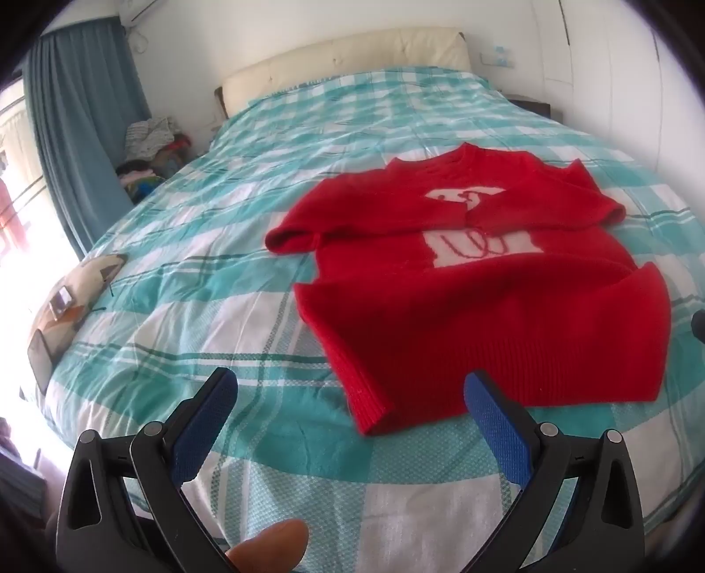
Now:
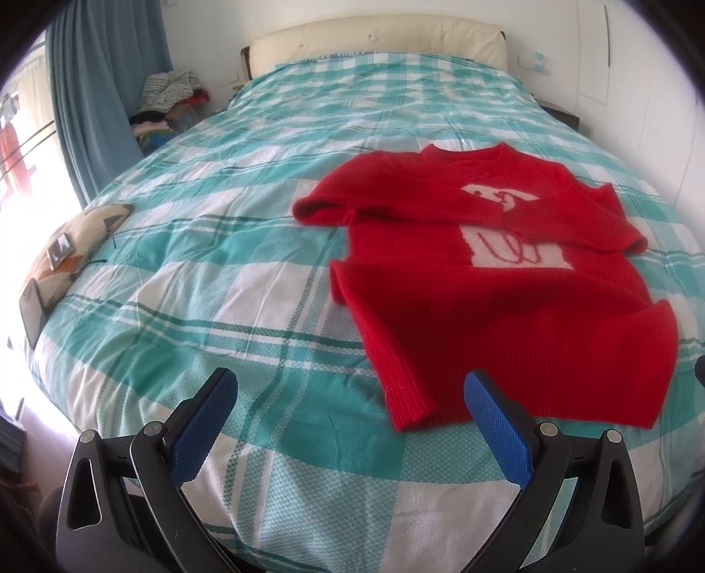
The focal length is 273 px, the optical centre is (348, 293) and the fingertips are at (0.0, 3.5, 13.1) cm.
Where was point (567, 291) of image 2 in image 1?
[538, 274]
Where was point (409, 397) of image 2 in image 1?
[367, 401]
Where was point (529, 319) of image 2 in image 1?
[494, 310]
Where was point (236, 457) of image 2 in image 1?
[219, 469]
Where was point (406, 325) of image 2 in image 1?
[365, 335]
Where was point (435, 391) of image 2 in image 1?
[395, 394]
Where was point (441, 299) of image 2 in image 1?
[401, 304]
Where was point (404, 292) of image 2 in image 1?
[360, 304]
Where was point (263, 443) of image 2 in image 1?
[241, 454]
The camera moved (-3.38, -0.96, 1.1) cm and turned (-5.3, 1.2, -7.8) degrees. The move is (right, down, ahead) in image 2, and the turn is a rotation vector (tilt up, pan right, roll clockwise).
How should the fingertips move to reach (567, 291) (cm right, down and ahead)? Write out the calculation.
Match in image 1: (538, 274)
Lens distortion: too large to triangulate
Depth by eye ≈ 16.7 cm
Right of the camera ≈ 17.6 cm
Down from the camera ≈ -0.2 cm
Offset = (right, down, depth) - fingertips = (17.6, -0.2, 16.7) - (0.0, 3.5, 13.1) = (17.6, -3.7, 3.6) cm
Would closing now pinch that exact spot? no
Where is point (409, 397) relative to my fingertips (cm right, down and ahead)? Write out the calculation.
Match in image 1: (367, 401)
Lens distortion: small
Corrected for the turn = (367, 401) rotated by (5.3, -1.2, 7.8) degrees = (348, 374)
Disparity in x = 348 - 409 = -61 px
Pixels from centre = 348 - 348 = 0 px
Depth = (focal length · move right - pixels from centre · move ahead) / disparity = (273 · (-3.38) - 0 · 1.1) / (-61) = (-922.74 - 0) / (-61) = -922.74 / (-61) = 15.1 cm
Right of the camera ≈ 3.6 cm
Down from the camera ≈ 6.2 cm
Offset = (right, down, depth) - fingertips = (3.6, 6.2, 15.1) - (0.0, 3.5, 13.1) = (3.6, 2.7, 2.0) cm
Would closing now pinch that exact spot? no
